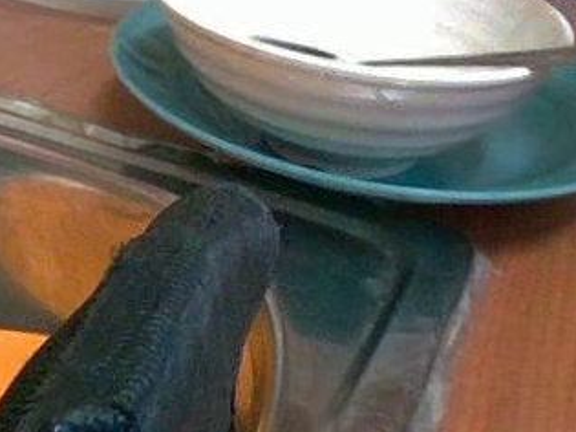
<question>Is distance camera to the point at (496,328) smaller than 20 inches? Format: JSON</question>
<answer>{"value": true}</answer>
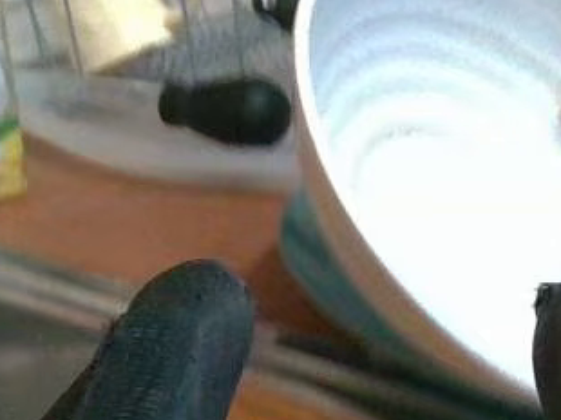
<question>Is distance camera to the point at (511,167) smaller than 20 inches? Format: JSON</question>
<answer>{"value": true}</answer>
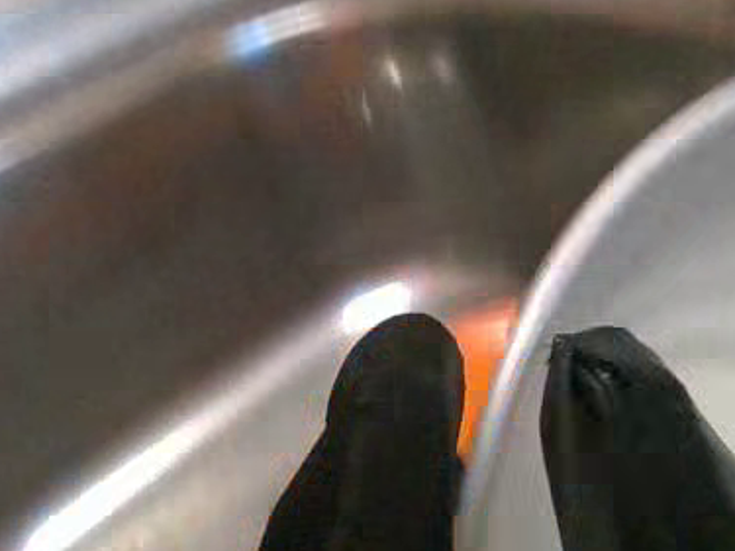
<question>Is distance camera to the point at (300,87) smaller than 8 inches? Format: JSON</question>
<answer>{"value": false}</answer>
